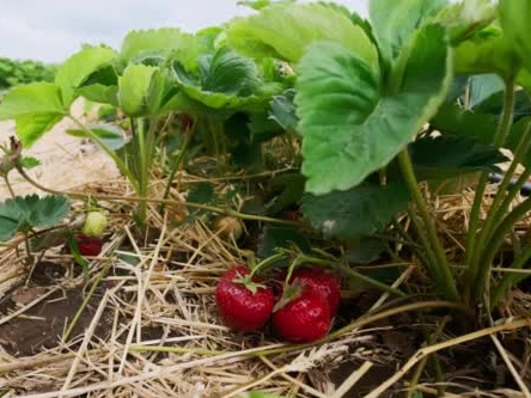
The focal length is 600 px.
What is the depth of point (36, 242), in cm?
41.4
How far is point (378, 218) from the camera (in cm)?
29.3
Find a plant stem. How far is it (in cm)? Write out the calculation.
Position in the image: (157, 200)
Opposite edges: (16, 169), (295, 224)
Apparent size = sqrt((295 - 16)^2 + (224 - 169)^2) = 284 px
True size ≈ 18.8 cm
Depth = focal length * true size / apparent size = 600 * 18.8 / 284 = 39.7 cm
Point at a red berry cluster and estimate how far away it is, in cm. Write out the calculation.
Position in the image: (288, 302)
Opposite edges: (215, 300), (339, 305)
Apparent size = sqrt((339 - 215)^2 + (305 - 300)^2) = 124 px
True size ≈ 6.9 cm
Depth = focal length * true size / apparent size = 600 * 6.9 / 124 = 33.4 cm
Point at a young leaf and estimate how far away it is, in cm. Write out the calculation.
Position in the image: (365, 108)
Opposite edges: (301, 167), (446, 41)
Apparent size = sqrt((446 - 301)^2 + (167 - 41)^2) = 192 px
True size ≈ 7.8 cm
Depth = focal length * true size / apparent size = 600 * 7.8 / 192 = 24.4 cm
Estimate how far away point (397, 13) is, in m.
0.285
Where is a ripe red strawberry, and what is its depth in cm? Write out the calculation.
Position in the image: (304, 318)
Opposite edges: (275, 329), (330, 308)
Apparent size = sqrt((330 - 275)^2 + (329 - 308)^2) = 59 px
True size ≈ 3.2 cm
Depth = focal length * true size / apparent size = 600 * 3.2 / 59 = 32.5 cm
